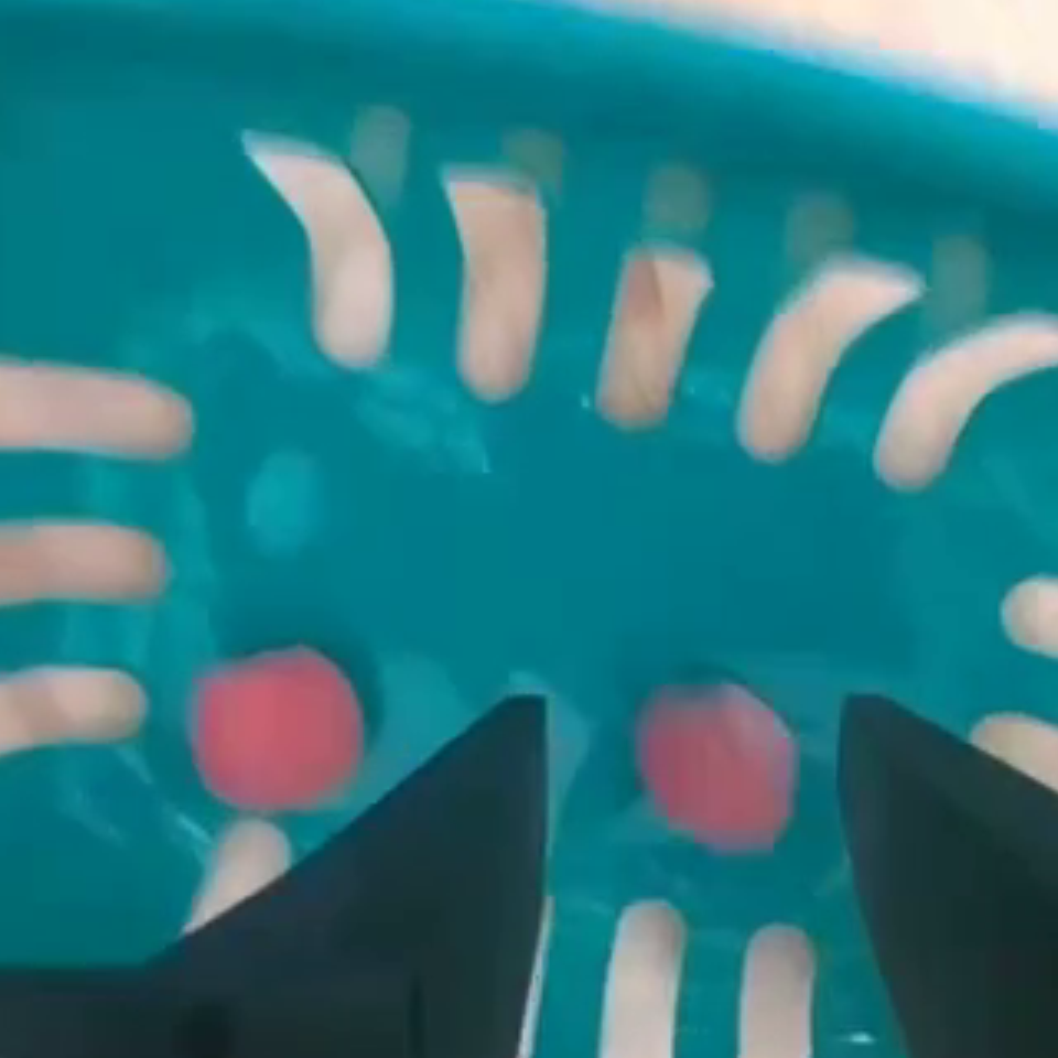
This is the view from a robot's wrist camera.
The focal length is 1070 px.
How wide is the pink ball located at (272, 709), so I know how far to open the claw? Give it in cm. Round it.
3

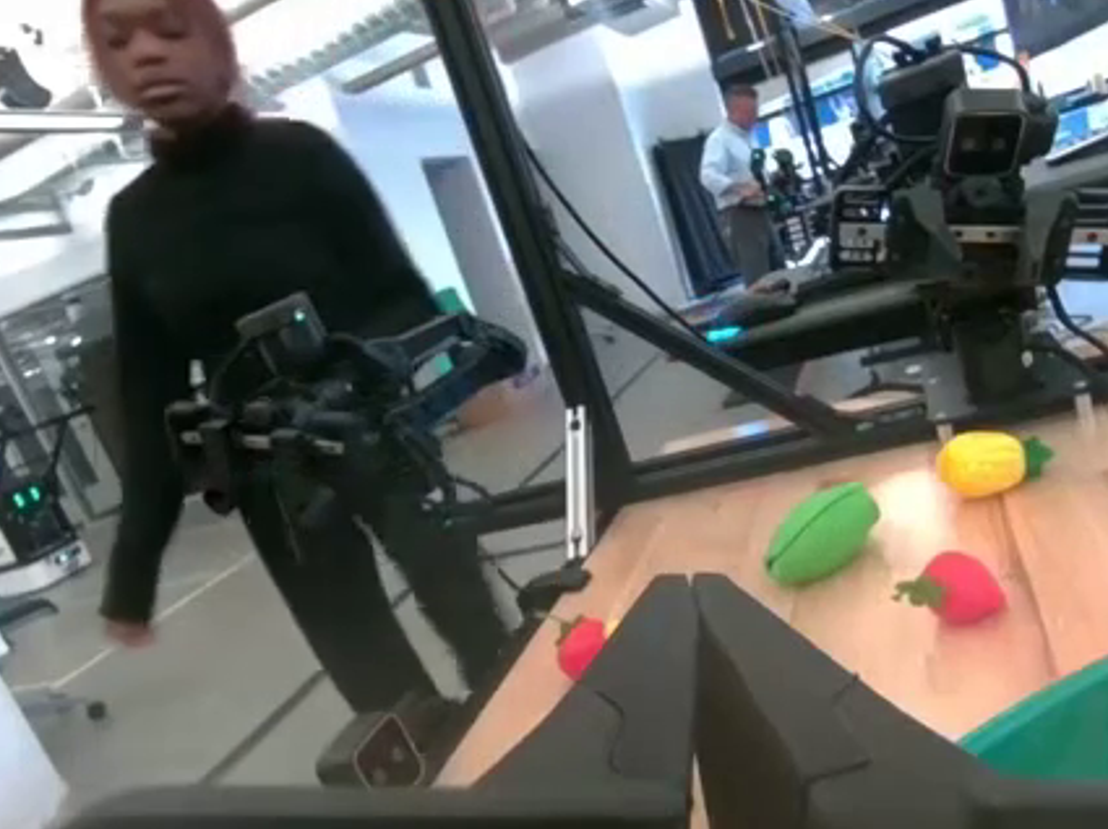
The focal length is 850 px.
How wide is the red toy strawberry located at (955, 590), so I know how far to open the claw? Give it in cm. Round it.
4

